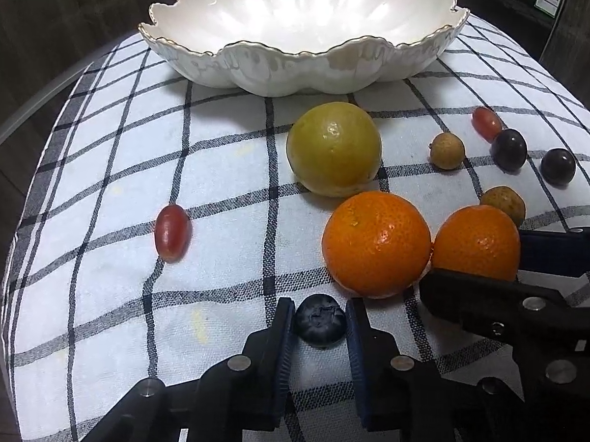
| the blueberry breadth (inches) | 0.9 |
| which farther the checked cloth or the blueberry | checked cloth |
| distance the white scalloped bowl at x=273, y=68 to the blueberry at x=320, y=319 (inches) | 5.2 |
